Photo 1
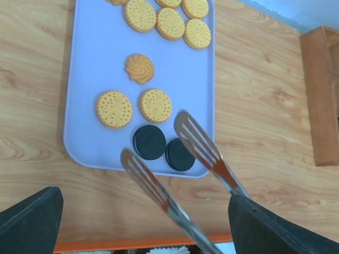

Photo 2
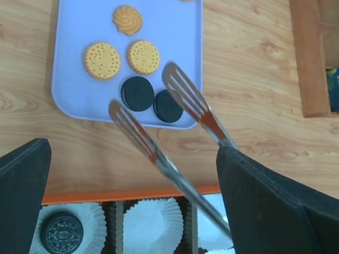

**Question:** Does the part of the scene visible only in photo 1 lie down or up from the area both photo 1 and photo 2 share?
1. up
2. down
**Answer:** 1

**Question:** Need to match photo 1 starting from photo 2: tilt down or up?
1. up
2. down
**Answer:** 1

